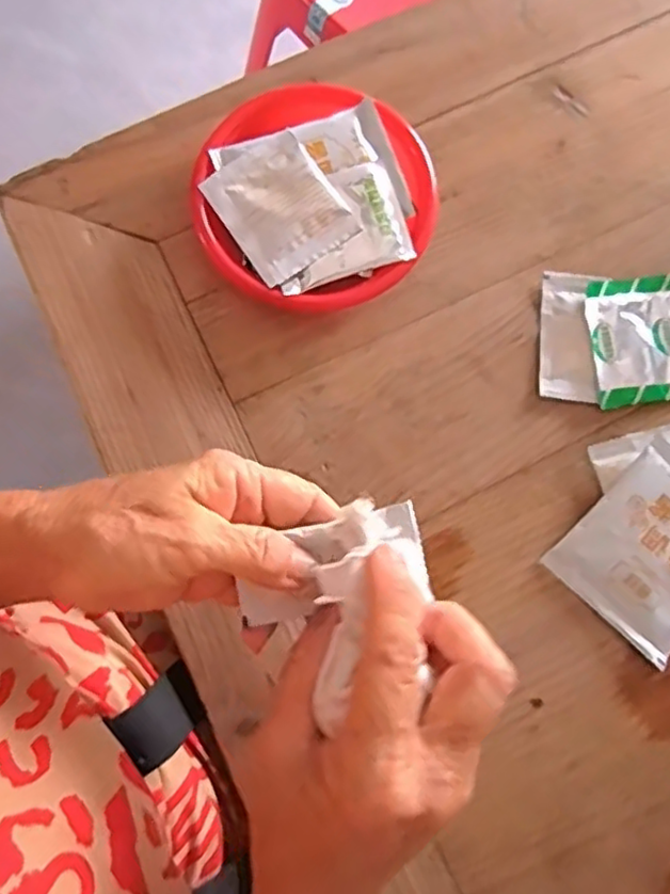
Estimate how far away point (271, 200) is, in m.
0.399
